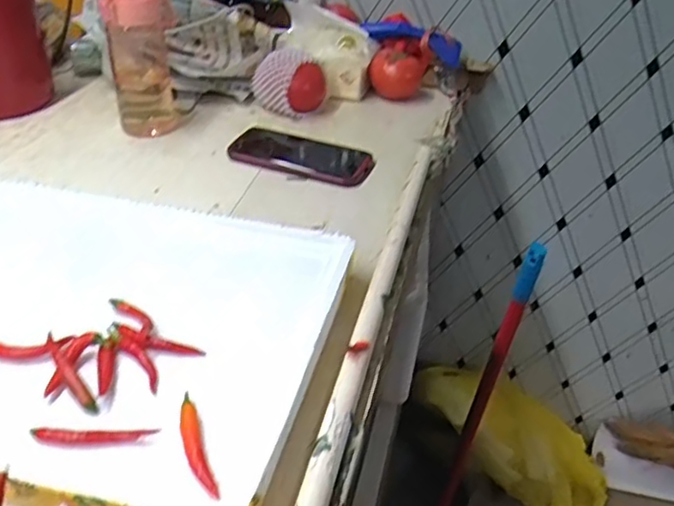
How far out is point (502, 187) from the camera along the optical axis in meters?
1.118

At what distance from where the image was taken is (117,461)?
384mm

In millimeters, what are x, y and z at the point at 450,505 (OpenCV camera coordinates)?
(226, 502, 1227)

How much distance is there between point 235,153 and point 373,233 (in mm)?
227

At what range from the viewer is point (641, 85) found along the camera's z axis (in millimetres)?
994

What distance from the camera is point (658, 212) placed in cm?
110.6

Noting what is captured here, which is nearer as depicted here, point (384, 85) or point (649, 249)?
point (384, 85)

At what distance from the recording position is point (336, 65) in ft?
2.869

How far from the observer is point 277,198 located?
0.683m

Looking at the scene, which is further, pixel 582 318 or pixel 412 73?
pixel 582 318

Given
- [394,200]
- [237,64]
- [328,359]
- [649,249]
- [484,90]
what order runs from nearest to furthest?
[328,359] → [394,200] → [237,64] → [484,90] → [649,249]

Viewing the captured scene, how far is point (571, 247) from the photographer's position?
1.159 meters

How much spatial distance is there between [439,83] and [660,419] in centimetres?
90.9

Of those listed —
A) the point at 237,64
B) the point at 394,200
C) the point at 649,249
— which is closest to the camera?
the point at 394,200

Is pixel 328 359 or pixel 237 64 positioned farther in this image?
pixel 237 64

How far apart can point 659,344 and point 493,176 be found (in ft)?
1.687

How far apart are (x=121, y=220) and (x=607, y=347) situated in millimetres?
1049

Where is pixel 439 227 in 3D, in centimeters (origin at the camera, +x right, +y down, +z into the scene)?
(19.7, -4.9, 118.8)

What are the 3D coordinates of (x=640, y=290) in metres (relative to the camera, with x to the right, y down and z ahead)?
(0.583, 0.072, 1.188)

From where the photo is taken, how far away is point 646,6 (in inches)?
35.56

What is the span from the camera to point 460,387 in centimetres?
120.8

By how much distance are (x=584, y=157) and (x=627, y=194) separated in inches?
4.35

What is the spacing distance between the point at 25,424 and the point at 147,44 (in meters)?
0.519
